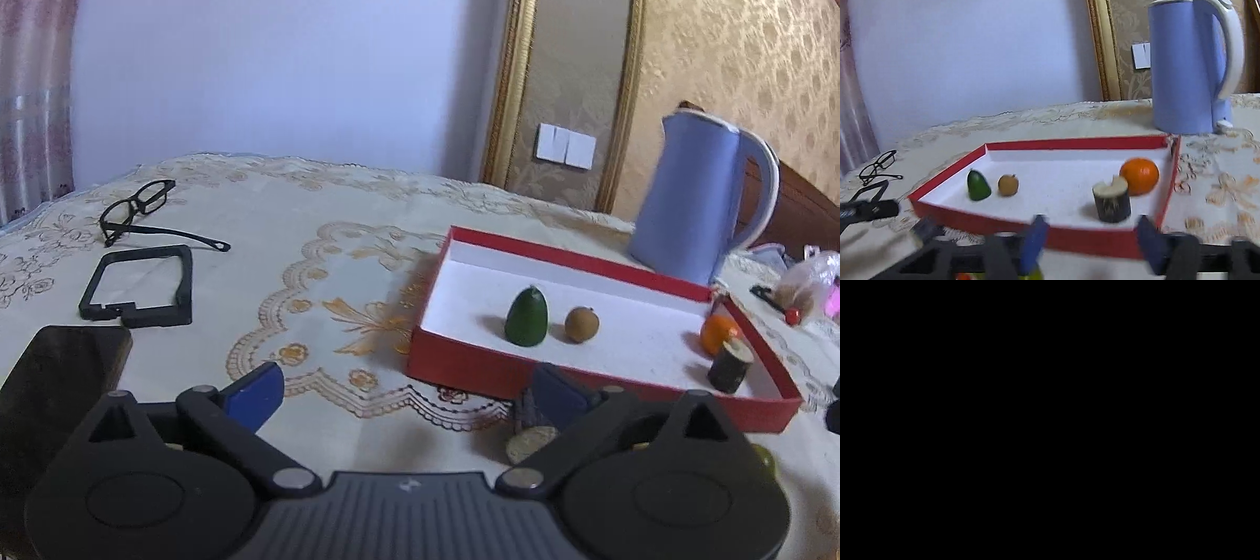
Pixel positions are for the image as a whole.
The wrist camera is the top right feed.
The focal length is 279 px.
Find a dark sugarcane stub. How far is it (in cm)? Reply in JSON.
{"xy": [1112, 200], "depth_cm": 25.1}
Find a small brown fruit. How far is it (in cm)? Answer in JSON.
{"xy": [1008, 184], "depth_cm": 33.4}
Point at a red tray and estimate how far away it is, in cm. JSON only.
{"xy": [1035, 142], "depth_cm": 42.6}
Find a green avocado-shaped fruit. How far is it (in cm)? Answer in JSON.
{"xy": [979, 186], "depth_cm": 33.7}
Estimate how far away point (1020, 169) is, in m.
0.42
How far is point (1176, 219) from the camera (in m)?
0.25
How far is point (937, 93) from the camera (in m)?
1.07
